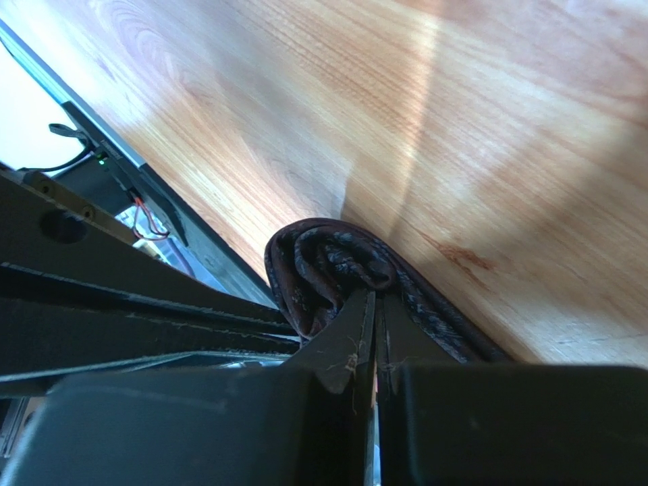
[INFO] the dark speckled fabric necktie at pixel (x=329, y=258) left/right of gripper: left
